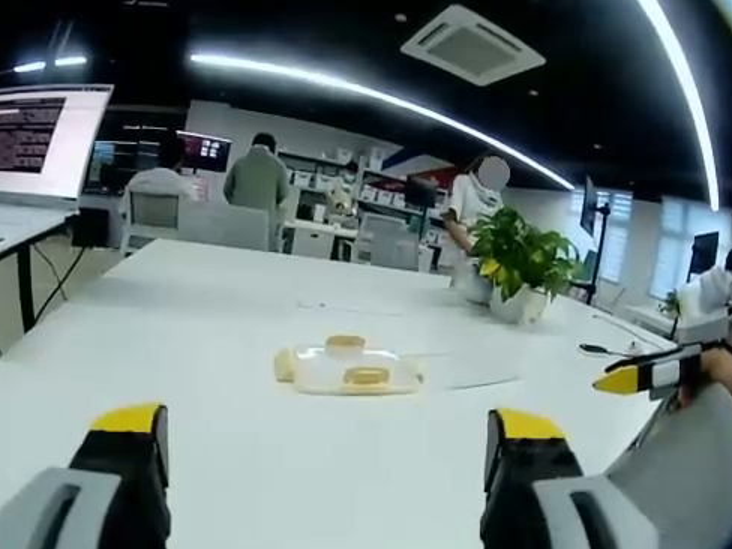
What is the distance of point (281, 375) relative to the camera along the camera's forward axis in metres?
0.371

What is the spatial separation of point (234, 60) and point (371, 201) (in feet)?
11.152

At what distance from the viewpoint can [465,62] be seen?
8.098ft

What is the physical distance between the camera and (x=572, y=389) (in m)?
0.472

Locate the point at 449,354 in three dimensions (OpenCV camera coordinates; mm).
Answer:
(157, 149, 564)

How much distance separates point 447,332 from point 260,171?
2265 millimetres

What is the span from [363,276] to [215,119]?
528.5 cm

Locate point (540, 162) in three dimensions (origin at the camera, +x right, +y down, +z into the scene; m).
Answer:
(3.166, -1.924, 4.771)

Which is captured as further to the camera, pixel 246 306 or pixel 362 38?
pixel 362 38

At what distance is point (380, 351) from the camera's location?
0.511m

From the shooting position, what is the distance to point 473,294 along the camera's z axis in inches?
42.21

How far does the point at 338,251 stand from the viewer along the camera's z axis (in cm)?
328.6

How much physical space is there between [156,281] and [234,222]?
3.012ft

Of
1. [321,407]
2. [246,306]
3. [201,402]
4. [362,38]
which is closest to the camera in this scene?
[201,402]

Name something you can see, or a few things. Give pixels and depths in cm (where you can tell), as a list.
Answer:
- yellow-tipped point (630,375)
- white table (230,492): 18.1 cm
- laptop (27,155)

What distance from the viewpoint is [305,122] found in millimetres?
5385

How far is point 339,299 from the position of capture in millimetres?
775

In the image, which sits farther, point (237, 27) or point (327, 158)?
point (327, 158)
